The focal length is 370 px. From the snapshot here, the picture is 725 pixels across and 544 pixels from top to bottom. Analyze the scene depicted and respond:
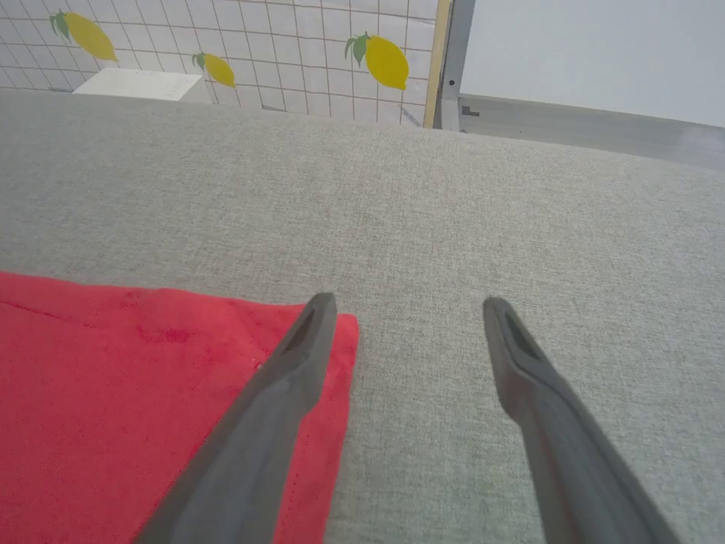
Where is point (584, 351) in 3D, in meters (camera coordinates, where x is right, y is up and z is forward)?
(0.091, -0.033, 0.145)

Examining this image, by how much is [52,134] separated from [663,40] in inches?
39.84

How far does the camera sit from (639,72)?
2.458ft

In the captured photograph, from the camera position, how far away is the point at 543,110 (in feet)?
2.820

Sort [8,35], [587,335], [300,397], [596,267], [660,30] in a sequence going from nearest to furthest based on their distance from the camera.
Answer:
[300,397]
[587,335]
[596,267]
[660,30]
[8,35]

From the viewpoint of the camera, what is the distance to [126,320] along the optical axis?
15.2cm

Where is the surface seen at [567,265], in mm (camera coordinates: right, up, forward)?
(101, 3, 175)

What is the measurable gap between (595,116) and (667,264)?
86.1 centimetres

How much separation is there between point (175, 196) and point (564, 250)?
0.672ft

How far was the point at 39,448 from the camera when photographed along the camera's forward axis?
12.4 centimetres

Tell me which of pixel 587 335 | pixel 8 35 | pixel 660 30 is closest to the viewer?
pixel 587 335

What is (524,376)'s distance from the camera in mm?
79

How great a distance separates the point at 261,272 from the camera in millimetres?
171

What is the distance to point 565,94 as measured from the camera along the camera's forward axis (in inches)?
32.27

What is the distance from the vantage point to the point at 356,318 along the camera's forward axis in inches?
6.13

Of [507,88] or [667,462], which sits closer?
[667,462]

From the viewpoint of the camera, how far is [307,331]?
3.76 inches

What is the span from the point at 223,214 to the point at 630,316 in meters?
0.200

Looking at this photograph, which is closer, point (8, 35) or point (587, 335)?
point (587, 335)

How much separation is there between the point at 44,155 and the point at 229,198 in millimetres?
126

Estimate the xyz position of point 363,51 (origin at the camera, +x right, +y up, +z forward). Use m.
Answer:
(0.004, 0.400, 0.672)

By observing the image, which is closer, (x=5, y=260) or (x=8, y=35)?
(x=5, y=260)
